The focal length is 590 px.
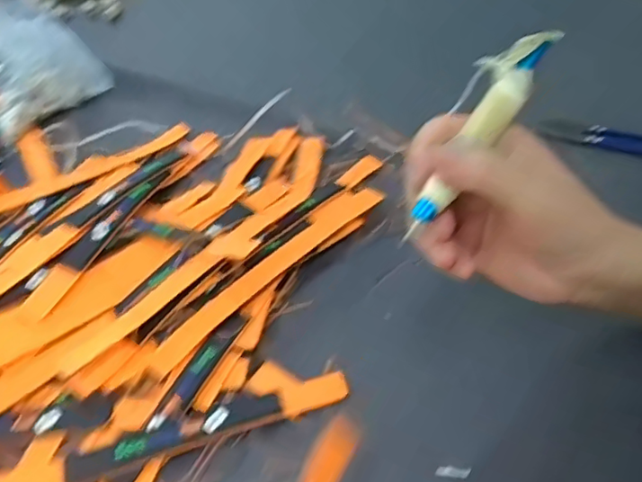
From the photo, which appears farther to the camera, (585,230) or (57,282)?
(57,282)

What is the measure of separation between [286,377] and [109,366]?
120 millimetres

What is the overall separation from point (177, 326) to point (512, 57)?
0.276m

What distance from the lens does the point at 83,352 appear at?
0.403 meters

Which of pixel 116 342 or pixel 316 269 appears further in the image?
pixel 316 269

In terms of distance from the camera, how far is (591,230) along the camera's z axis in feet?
0.946

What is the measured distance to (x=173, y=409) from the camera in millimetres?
374

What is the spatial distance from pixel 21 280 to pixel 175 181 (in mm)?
153

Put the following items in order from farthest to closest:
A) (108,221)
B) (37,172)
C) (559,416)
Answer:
(37,172), (108,221), (559,416)

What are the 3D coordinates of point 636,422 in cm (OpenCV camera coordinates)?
(17.2, 9.9, 32.1)

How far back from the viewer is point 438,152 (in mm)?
288

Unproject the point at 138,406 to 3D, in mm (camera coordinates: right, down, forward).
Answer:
(-119, 109, 385)

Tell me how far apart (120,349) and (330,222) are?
0.184 meters

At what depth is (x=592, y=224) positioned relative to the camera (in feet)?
0.949

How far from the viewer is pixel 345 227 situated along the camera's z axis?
471 mm

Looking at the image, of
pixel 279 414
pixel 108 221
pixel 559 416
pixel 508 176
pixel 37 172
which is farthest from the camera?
pixel 37 172

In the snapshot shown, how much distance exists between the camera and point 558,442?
0.332 metres

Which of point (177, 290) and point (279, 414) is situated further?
point (177, 290)

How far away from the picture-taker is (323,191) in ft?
1.627

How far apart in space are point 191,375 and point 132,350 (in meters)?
0.044

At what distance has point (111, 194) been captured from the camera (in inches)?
19.43

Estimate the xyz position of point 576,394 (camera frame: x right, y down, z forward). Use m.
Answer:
(0.146, 0.087, 0.335)

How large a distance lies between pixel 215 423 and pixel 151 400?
52 mm
